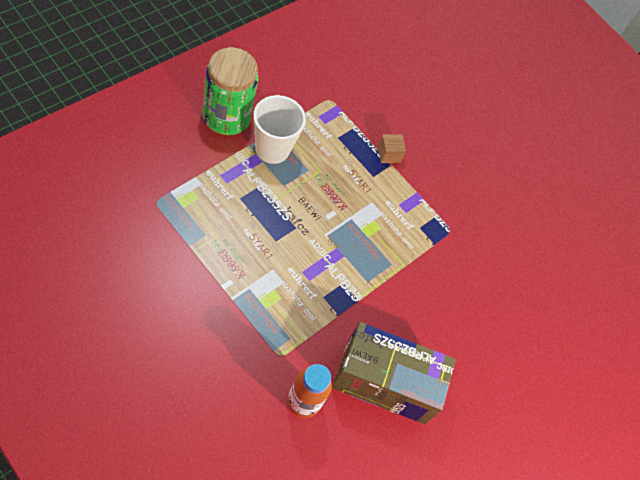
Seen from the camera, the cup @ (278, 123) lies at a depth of 1.153 metres.
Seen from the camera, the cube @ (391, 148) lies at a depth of 1.167 metres.
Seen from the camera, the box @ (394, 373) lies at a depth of 0.972 metres.
